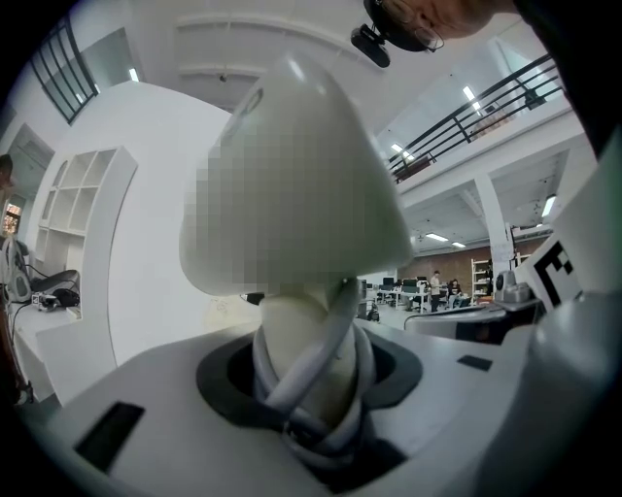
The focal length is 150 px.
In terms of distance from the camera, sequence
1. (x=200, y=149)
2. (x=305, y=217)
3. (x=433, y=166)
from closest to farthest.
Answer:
(x=305, y=217) < (x=200, y=149) < (x=433, y=166)

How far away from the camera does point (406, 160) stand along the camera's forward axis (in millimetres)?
2559

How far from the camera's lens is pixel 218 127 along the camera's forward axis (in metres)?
0.912

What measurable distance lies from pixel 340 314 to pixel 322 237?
0.038 meters

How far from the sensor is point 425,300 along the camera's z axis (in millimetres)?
4412

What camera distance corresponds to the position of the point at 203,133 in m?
0.861

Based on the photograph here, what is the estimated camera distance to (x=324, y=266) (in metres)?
0.066

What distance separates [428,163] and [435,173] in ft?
2.227

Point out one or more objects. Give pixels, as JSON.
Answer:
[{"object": "grey cord", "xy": [326, 335]}]

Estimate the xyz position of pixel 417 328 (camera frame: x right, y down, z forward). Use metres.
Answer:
(0.114, 0.088, 0.125)

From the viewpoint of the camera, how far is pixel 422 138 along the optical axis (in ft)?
7.123

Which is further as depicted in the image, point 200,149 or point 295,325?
point 200,149

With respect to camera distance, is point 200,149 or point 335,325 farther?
point 200,149

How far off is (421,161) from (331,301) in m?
3.590

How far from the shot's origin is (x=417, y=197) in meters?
2.151

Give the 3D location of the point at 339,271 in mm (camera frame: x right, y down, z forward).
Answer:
(13, 12, 68)

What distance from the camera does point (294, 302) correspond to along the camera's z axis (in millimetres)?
69

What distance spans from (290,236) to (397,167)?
383.6 cm
